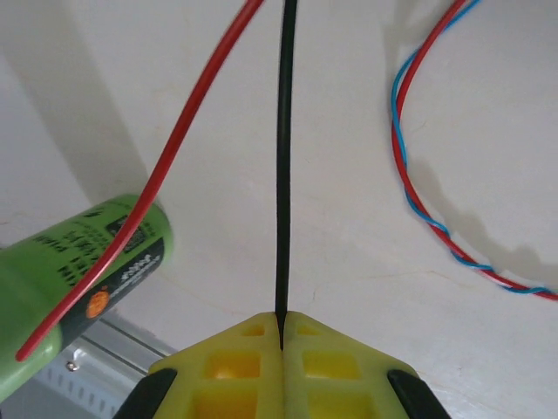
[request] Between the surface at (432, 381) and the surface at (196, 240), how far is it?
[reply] 157 mm
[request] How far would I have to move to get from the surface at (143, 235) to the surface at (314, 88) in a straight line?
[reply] 115 mm
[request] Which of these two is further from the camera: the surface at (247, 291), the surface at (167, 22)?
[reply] the surface at (247, 291)
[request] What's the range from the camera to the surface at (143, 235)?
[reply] 182 mm
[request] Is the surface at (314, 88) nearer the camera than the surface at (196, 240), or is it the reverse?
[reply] the surface at (314, 88)
